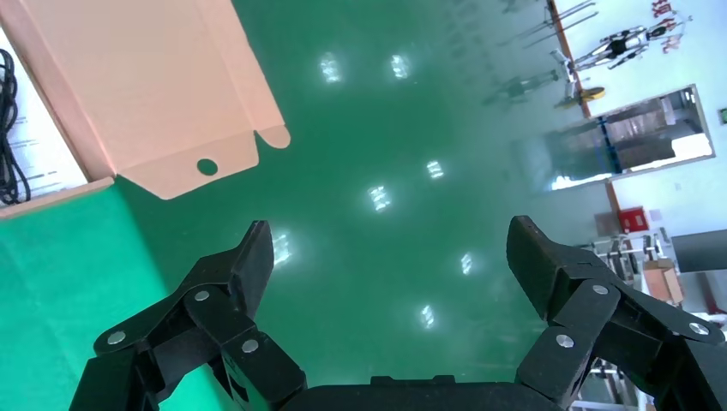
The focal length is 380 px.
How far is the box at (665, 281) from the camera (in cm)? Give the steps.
Physical span ≈ 32.4 cm
Opposite edges: (648, 286), (678, 278)
Apparent span = √((678 − 648)² + (286 − 278)²) = 31 px
Depth = focal length × physical span ÷ apparent span = 380 × 32.4 ÷ 31 = 397.2 cm
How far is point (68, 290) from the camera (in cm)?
36.6
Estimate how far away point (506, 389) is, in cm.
6.8
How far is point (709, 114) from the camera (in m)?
4.446
